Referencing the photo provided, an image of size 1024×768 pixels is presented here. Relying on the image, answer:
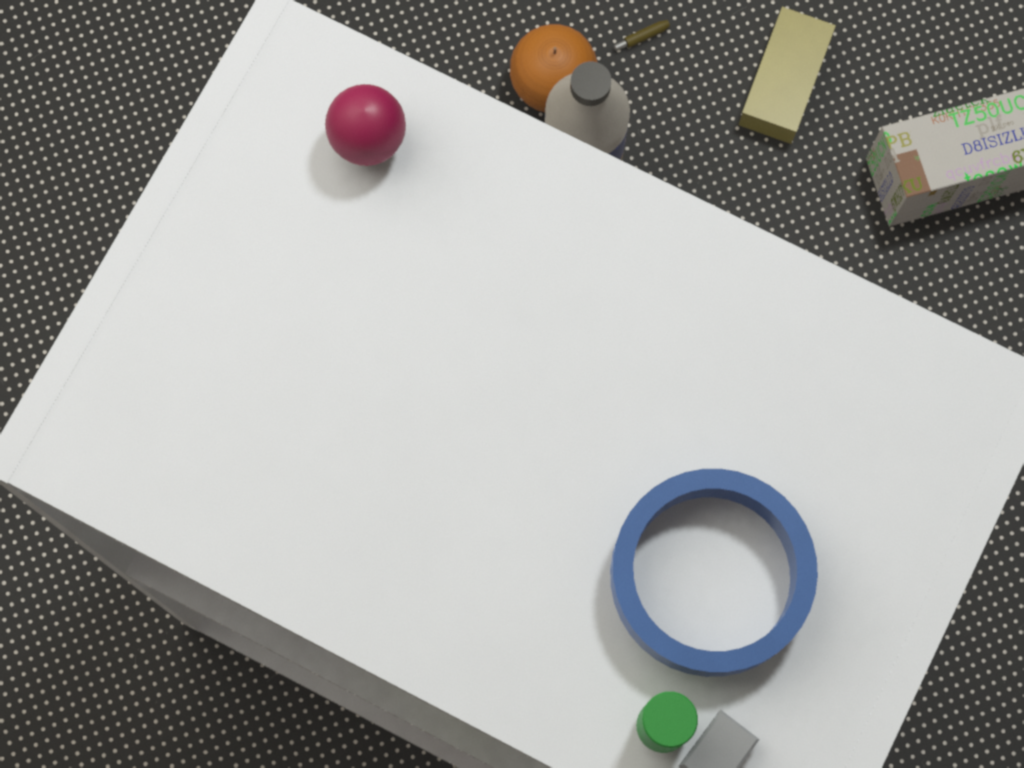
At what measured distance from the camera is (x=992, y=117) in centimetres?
161.4

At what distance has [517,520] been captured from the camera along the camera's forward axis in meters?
0.970

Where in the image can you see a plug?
[643, 35]

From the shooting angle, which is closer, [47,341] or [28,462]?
[28,462]

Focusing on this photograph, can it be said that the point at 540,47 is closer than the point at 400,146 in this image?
No

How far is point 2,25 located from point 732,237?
0.916 meters

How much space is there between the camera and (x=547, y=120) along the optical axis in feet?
5.067

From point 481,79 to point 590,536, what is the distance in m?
0.804

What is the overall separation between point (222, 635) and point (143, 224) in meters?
0.637

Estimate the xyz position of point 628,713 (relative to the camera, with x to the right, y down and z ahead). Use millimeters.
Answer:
(54, 154, 949)

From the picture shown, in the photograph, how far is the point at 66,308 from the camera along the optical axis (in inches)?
65.04

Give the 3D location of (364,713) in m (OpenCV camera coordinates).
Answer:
(-0.114, 0.254, 1.563)

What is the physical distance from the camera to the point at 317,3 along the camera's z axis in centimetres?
171.5

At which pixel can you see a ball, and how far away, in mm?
(365, 124), 975 mm

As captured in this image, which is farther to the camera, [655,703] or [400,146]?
[400,146]

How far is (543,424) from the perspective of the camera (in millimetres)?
981

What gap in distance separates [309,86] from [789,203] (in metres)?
0.734

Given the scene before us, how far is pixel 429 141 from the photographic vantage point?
1014 mm

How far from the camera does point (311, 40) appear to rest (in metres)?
1.027
